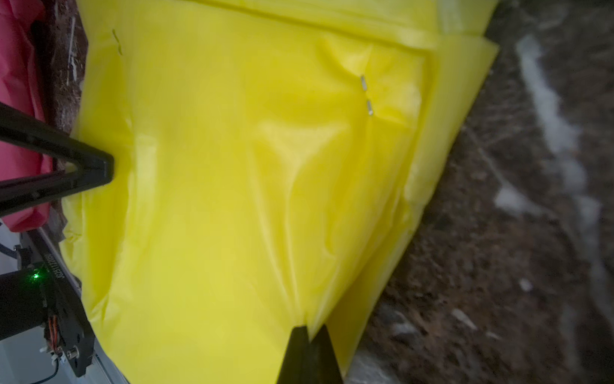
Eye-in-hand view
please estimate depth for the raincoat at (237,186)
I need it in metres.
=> Roughly 0.110 metres.
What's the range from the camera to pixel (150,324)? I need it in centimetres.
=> Roughly 14.9 centimetres.
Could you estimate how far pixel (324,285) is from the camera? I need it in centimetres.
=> Roughly 8.9 centimetres.
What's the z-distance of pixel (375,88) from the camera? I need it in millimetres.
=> Roughly 84 millimetres.
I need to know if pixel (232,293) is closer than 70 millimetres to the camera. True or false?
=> False.
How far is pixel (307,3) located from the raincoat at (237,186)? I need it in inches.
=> Roughly 2.7 inches.
